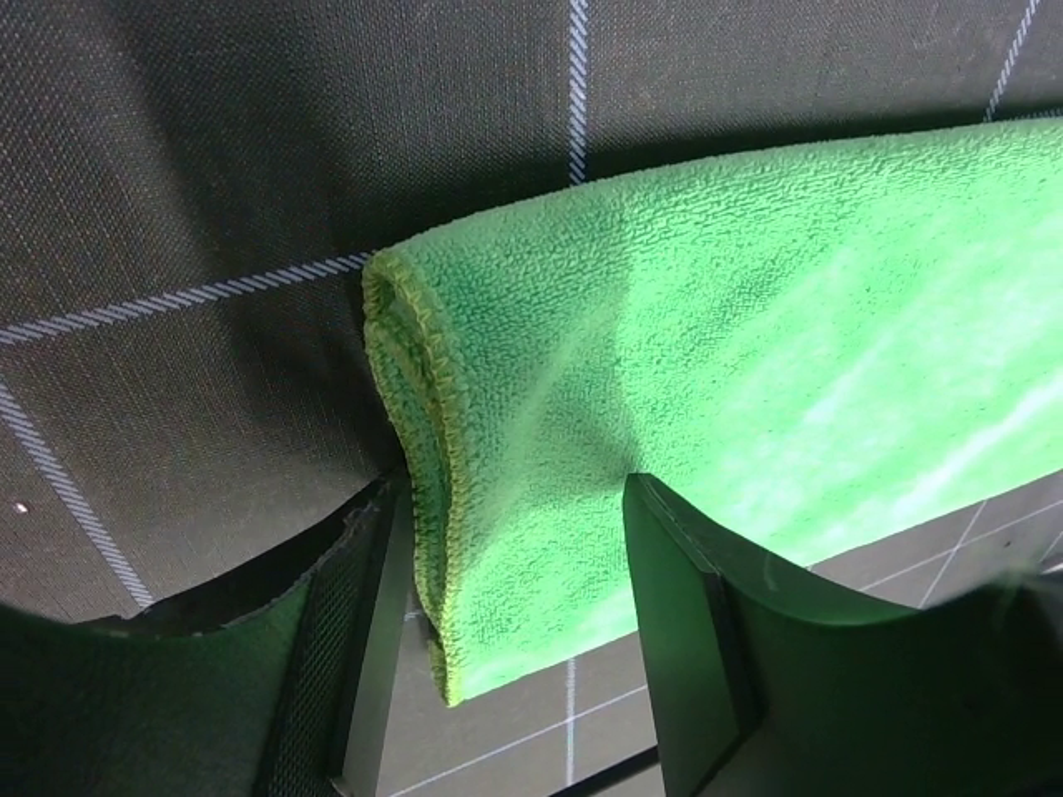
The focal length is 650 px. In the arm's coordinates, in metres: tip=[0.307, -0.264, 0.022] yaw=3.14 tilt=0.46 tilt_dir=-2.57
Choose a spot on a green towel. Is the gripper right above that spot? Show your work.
Green towel: pixel (809, 332)
Where the gripper would land: (518, 481)
Gap right in the picture ≈ 0.069 m
Gap up in the picture ≈ 0.028 m
Picture right, in the arm's axes = (cos(yaw), sin(yaw)) = (cos(3.14), sin(3.14)) = (-1.000, 0.002)
Picture up, in the arm's axes = (-sin(yaw), cos(yaw)) = (-0.002, -1.000)
Move = gap right * picture right + gap up * picture up = 0.069 * (-1.000, 0.002) + 0.028 * (-0.002, -1.000) = (-0.069, -0.028) m
Goal = tip + move = (0.307, -0.264) + (-0.069, -0.028) = (0.238, -0.292) m
Distance to move = sqrt((-0.069)^2 + (-0.028)^2) = 0.074 m
Lined up (within 0.02 m)? 0.074 >= 0.02, so no
